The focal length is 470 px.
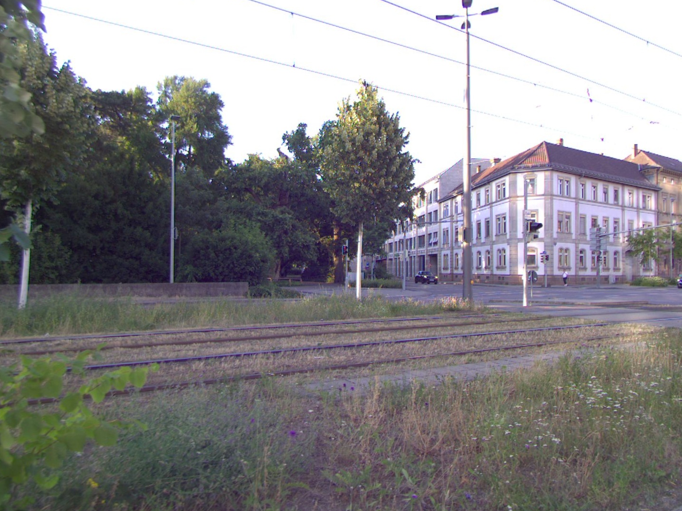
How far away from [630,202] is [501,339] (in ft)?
205

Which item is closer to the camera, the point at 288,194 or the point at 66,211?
the point at 66,211

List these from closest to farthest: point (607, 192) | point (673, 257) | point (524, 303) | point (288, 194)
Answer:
point (524, 303) → point (288, 194) → point (607, 192) → point (673, 257)

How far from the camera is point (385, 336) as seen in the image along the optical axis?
29.9 feet

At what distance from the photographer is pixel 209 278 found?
2592cm

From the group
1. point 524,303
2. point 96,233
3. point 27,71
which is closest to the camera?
point 27,71

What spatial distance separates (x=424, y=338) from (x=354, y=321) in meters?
2.93

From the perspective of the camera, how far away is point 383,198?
16247 millimetres

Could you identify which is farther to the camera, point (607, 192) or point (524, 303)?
point (607, 192)

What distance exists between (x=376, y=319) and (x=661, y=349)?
6.30 metres

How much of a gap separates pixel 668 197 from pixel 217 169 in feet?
203

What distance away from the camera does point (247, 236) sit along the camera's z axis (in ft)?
88.8

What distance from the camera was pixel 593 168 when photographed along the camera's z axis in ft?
184

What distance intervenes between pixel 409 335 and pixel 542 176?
47.0 m

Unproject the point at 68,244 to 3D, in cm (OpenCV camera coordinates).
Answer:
(-1493, -59, 2535)

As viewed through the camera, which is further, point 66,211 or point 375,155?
point 66,211

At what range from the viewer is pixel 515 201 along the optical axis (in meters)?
51.9

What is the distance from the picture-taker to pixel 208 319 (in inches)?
460

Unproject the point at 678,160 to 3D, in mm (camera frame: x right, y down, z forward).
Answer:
(55251, -14960, 78336)

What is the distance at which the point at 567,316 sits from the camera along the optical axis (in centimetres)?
1293

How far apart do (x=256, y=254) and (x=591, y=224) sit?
37.7 meters

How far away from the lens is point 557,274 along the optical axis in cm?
5157

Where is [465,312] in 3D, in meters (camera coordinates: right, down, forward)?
(3.60, 1.60, 13.75)
